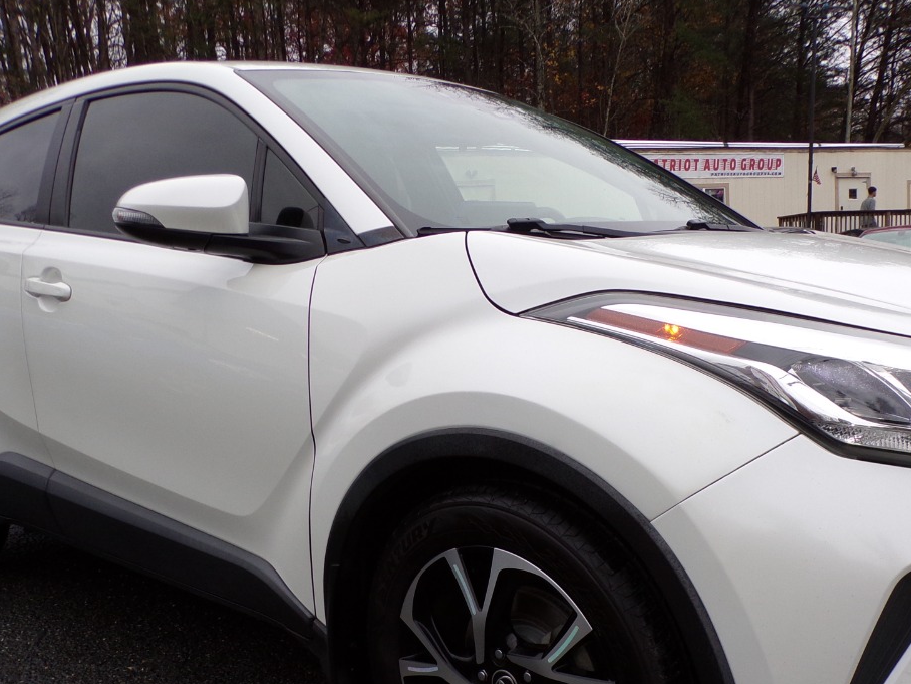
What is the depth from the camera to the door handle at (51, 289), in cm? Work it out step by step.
Edge pixels: (24, 285), (71, 293)
Actual size across the line of sight ≈ 11.7 cm
Apparent size = √((71 − 24)² + (293 − 285)²) = 48 px
Focal length ≈ 1000 px
Depth = focal length × actual size / apparent size = 1000 × 11.7 / 48 = 243.8 cm
